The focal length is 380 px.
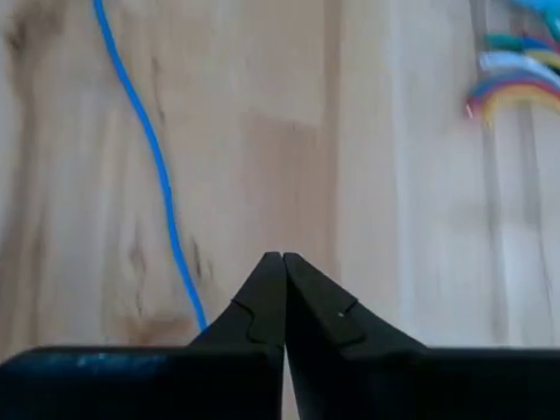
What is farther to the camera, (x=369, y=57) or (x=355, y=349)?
(x=369, y=57)

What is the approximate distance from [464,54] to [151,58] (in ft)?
0.65

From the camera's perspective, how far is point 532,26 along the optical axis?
28.6 cm

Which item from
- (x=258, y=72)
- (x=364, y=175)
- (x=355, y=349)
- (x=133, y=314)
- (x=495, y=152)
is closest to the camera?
(x=355, y=349)

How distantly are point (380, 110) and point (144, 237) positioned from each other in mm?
136

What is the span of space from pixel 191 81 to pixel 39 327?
10.4cm

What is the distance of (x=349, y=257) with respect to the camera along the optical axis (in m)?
0.18

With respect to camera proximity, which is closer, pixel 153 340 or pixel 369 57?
pixel 153 340

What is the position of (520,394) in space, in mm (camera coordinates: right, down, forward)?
(22, 17, 37)

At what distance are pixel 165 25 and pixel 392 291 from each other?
0.513 ft

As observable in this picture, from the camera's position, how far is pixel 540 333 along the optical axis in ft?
0.81

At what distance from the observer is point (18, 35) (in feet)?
0.39

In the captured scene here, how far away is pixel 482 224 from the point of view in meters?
0.23

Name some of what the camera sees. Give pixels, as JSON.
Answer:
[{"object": "wire", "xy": [152, 139]}]

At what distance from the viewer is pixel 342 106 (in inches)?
7.40

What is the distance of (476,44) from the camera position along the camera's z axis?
0.25 m

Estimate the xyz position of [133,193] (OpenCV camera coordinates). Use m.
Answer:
(-0.053, -0.006, 0.132)

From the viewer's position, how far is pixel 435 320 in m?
0.20
